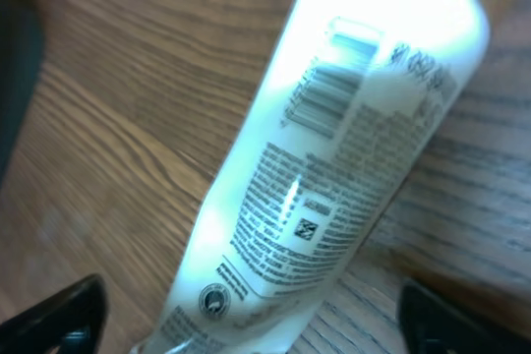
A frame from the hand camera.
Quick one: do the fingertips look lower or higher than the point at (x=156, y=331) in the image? higher
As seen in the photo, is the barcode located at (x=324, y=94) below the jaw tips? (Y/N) N
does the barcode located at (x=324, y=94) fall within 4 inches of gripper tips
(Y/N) Y
